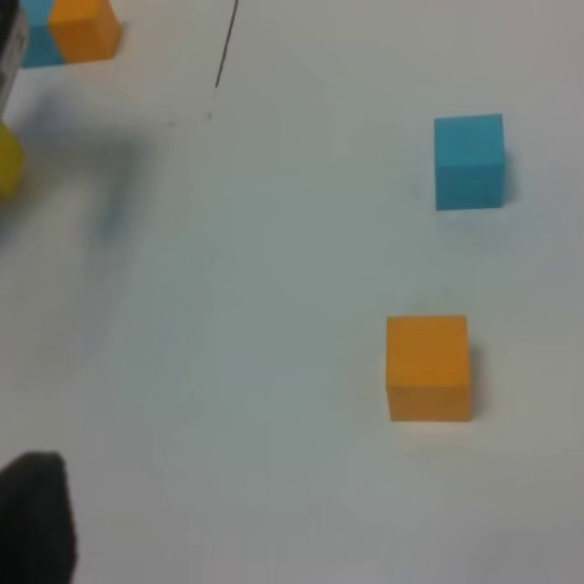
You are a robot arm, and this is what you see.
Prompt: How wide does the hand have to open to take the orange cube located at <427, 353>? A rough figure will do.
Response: It's about 4 cm across.

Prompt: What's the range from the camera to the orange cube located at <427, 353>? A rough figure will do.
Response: 36 cm, roughly.

